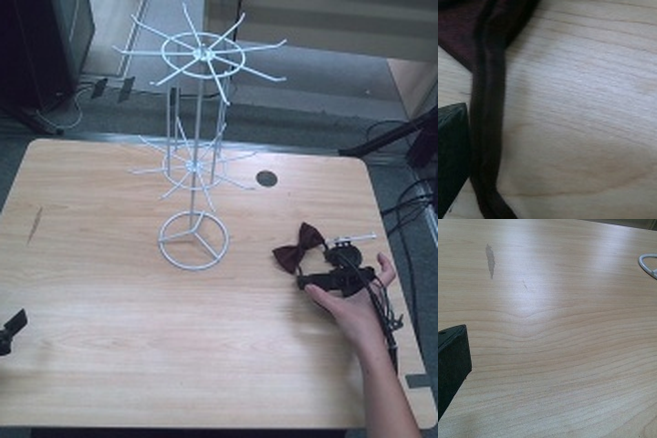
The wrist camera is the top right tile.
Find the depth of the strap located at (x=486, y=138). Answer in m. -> 0.096m
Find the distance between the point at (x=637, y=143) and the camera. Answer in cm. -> 10.0cm
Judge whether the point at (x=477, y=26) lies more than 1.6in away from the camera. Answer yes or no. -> yes
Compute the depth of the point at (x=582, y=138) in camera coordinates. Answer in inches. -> 4.1in
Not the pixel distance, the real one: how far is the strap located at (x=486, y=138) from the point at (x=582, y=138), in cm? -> 3.3cm
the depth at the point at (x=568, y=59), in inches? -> 4.3in
